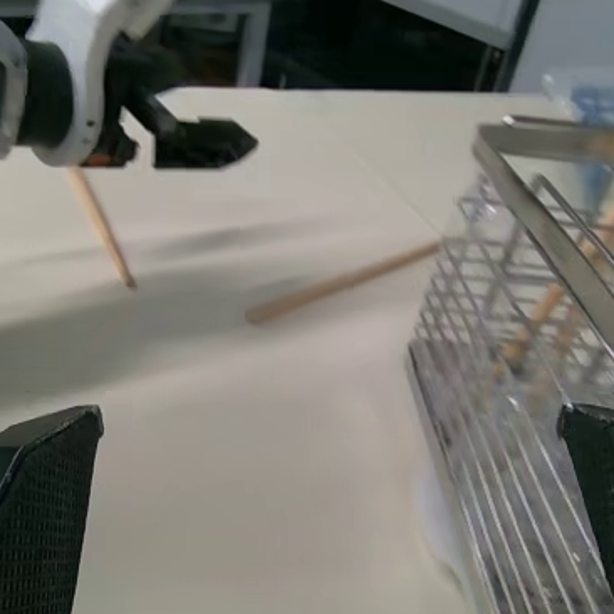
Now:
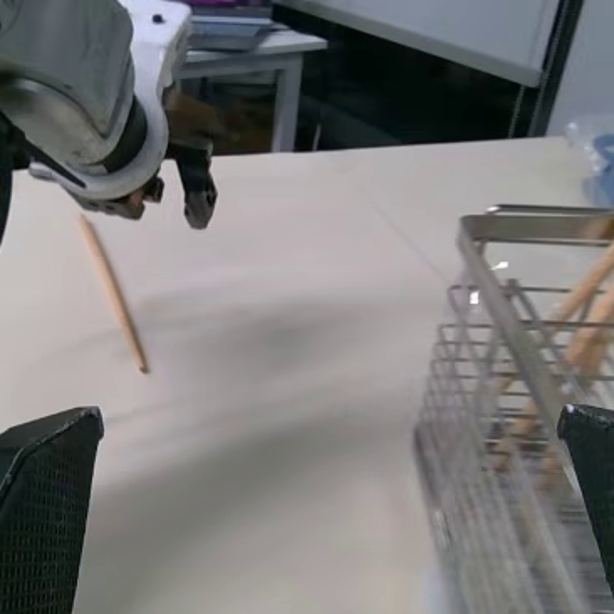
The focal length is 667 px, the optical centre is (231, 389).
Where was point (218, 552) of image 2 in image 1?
[217, 459]
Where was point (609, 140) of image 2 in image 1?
[586, 92]
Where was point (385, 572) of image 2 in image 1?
[381, 481]
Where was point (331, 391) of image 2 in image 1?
[319, 315]
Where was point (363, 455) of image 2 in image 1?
[354, 374]
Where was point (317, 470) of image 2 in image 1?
[310, 386]
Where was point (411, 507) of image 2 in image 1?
[403, 423]
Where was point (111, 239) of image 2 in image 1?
hidden
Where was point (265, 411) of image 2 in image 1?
[256, 330]
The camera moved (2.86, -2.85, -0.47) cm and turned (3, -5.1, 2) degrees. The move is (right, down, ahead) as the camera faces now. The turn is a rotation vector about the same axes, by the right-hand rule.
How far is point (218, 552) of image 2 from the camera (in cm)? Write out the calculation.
Match in image 1: (217, 459)
Lens distortion: small
Corrected for the turn = (217, 459) rotated by (-3, 5.1, -2) degrees = (280, 494)
Disparity in x = 280 - 218 = 62 px
Pixels from centre = 280 - 231 = 49 px
Depth = (focal length * move right - pixels from centre * move ahead) / disparity = (667 * 2.86 - 49 * (-0.47)) / 62 = (1907.62 - (-23.03)) / 62 = 1930.65 / 62 = 31.1 cm
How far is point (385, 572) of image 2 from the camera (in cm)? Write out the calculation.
Match in image 1: (381, 481)
Lens distortion: small
Corrected for the turn = (381, 481) rotated by (-3, 5.1, -2) degrees = (450, 513)
Disparity in x = 450 - 385 = 65 px
Pixels from centre = 450 - 231 = 219 px
Depth = (focal length * move right - pixels from centre * move ahead) / disparity = (667 * 2.86 - 219 * (-0.47)) / 65 = (1907.62 - (-102.93)) / 65 = 2010.55 / 65 = 30.9 cm
